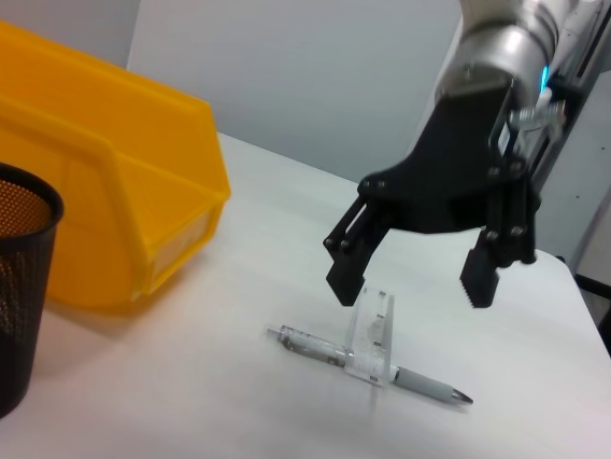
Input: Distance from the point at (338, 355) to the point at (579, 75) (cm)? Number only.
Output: 172.0
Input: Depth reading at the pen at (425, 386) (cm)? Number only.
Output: 44.7
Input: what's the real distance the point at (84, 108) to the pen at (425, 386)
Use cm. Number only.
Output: 31.9
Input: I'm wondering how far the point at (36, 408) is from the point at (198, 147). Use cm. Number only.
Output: 22.1
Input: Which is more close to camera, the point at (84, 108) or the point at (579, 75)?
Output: point at (84, 108)
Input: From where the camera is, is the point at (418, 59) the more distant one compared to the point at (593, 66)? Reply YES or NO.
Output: NO
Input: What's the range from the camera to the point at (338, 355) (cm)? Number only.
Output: 45.0
